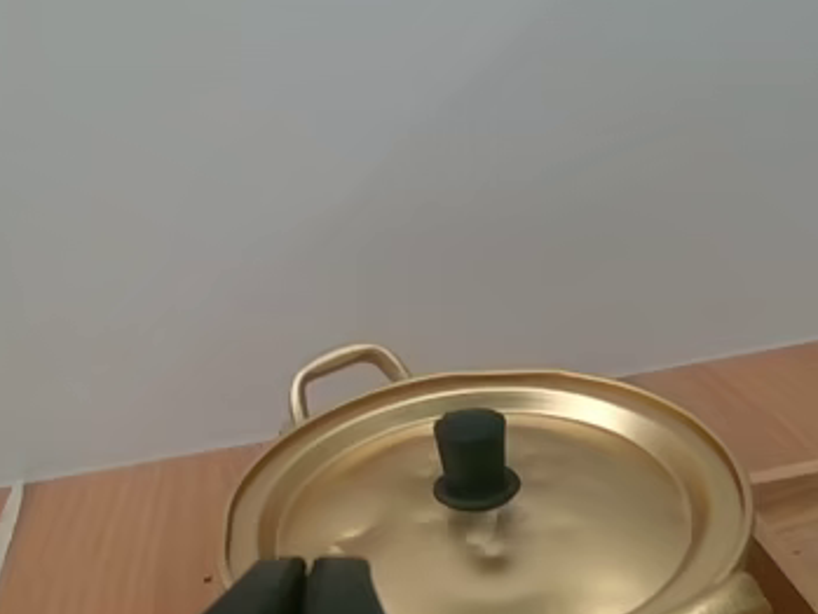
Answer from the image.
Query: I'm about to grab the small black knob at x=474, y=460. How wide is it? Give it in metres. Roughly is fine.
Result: Something like 0.02 m.
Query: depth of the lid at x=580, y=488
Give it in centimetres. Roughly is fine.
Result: Around 29 cm.
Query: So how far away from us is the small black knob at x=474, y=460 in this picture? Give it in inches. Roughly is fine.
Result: Approximately 11 in.
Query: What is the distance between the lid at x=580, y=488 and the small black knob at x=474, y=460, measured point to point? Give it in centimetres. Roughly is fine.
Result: 4 cm or so.
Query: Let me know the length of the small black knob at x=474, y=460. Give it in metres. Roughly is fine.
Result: It measures roughly 0.03 m.
